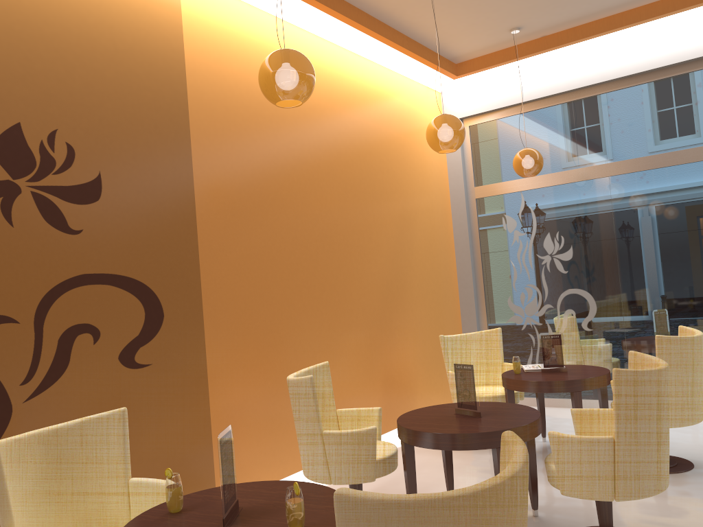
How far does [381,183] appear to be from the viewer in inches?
247

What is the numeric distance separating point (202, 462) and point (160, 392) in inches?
23.6

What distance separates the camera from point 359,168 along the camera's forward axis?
19.6ft

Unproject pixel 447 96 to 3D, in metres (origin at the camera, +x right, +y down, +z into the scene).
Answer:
(1.19, -2.07, 7.54)

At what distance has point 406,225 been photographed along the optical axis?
661 cm

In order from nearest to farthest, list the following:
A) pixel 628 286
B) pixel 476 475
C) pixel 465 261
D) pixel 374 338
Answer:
1. pixel 476 475
2. pixel 374 338
3. pixel 628 286
4. pixel 465 261

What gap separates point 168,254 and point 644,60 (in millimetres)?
5169

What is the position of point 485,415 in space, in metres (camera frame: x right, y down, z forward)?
(0.82, 0.93, 3.73)

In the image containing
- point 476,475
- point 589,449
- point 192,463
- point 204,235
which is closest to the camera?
point 589,449

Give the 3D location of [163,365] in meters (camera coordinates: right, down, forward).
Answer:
(-1.22, 0.66, 3.93)

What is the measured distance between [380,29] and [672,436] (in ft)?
14.8

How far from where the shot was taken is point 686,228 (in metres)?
6.11

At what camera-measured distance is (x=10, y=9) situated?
11.0 feet

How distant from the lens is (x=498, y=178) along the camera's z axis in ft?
23.8

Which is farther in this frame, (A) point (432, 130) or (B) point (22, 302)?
(A) point (432, 130)

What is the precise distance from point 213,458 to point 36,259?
178 cm

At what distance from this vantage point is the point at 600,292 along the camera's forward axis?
6.60 m

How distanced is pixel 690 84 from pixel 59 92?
5734mm

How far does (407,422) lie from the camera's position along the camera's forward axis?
3712mm

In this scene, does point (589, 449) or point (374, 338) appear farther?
point (374, 338)

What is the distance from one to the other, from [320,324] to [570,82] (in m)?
3.93

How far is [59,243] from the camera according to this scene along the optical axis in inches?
136

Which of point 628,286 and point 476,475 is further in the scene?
point 628,286
